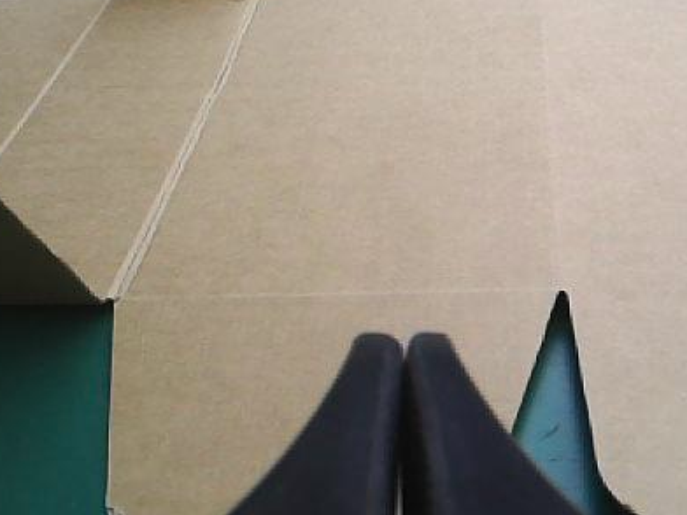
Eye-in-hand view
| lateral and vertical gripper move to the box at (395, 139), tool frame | left: 0.1 centimetres, down: 6.7 centimetres |
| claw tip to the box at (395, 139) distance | 31.5 centimetres |
